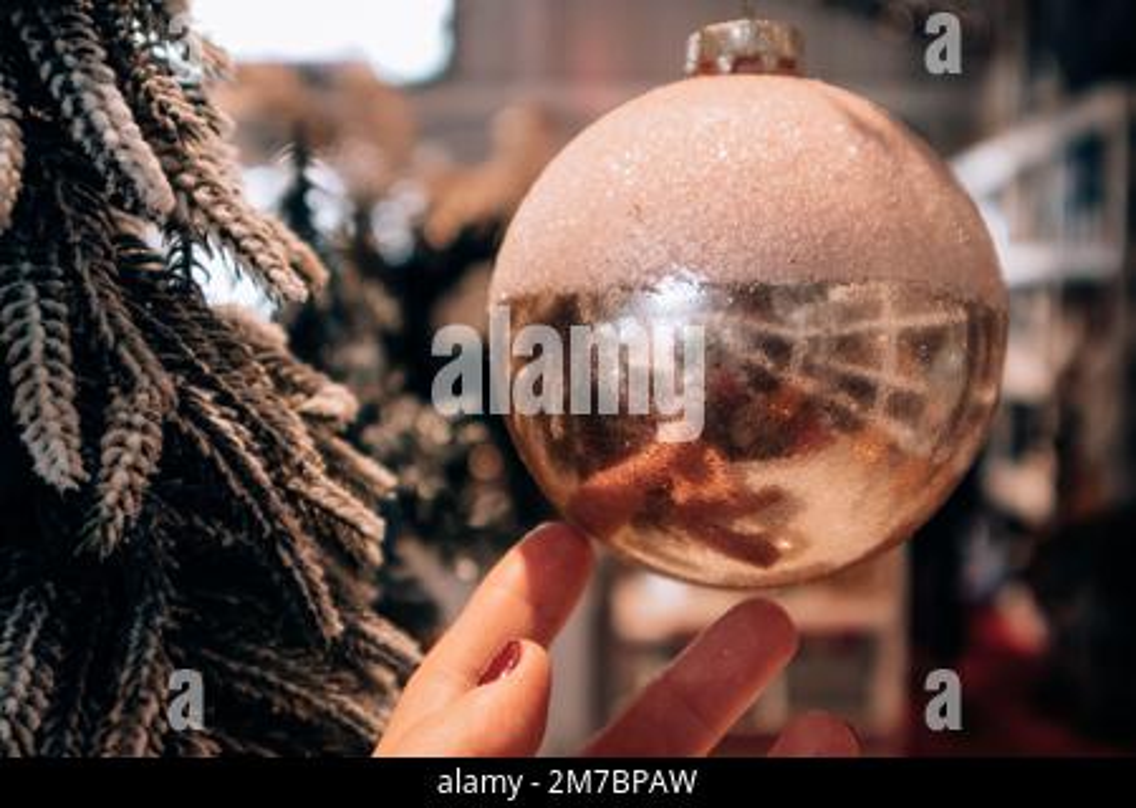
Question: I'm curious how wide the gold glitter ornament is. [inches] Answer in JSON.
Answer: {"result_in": 4.1}

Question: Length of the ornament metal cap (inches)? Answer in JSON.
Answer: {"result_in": 0.9}

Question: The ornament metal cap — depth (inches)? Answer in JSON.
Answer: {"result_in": 16.2}

